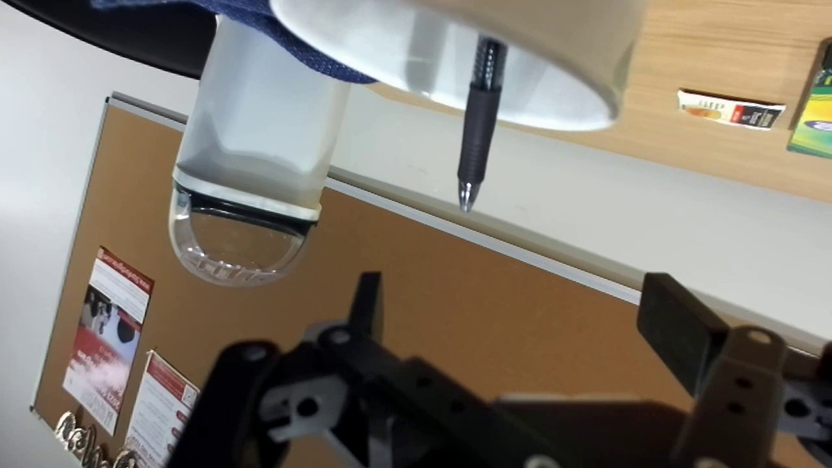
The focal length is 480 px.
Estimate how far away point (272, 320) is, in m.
1.00
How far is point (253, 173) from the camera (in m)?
0.42
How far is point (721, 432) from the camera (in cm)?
7.6
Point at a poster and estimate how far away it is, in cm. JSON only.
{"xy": [107, 338], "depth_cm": 127.2}
